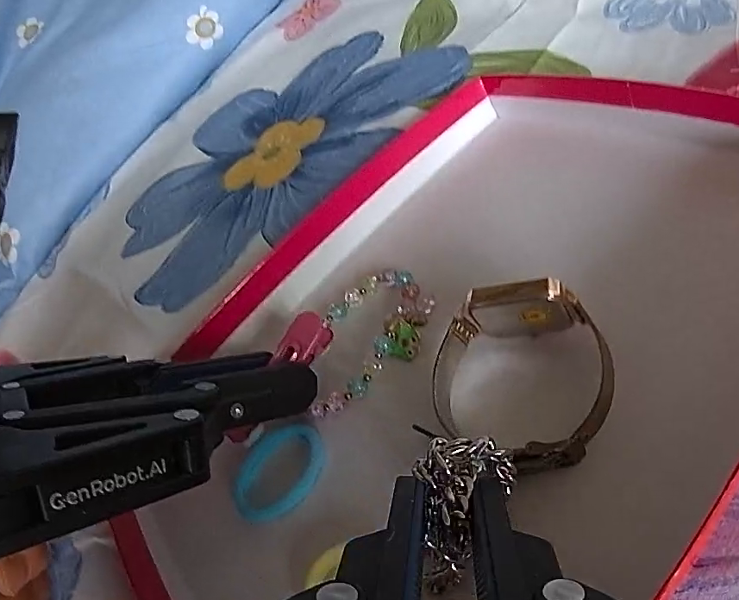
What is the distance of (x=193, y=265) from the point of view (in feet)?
1.066

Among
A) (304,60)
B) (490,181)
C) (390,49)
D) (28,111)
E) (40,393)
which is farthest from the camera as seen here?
(28,111)

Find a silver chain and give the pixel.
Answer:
[461, 467]

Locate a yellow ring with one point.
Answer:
(328, 562)

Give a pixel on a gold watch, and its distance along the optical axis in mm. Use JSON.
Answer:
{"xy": [535, 316], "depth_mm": 165}

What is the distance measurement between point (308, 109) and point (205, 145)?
0.361 feet

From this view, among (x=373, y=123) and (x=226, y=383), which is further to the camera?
(x=373, y=123)

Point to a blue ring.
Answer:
(278, 471)

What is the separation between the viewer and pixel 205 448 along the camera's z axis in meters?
0.134

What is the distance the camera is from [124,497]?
0.374ft

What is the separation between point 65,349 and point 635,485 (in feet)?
1.207

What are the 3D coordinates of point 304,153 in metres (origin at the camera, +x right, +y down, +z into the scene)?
(-0.045, -0.099, 0.350)

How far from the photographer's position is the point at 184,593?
0.170 m

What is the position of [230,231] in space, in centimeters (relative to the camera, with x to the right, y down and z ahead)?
(-9.0, -4.5, 33.3)

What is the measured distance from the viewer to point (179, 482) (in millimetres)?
126

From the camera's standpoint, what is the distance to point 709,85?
0.222 meters

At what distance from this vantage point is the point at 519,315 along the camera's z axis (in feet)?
0.548

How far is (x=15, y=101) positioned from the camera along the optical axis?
1.683 ft

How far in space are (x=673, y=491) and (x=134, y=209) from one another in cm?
44.9

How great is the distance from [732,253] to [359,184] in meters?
0.176

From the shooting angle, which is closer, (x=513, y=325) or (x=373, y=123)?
(x=513, y=325)
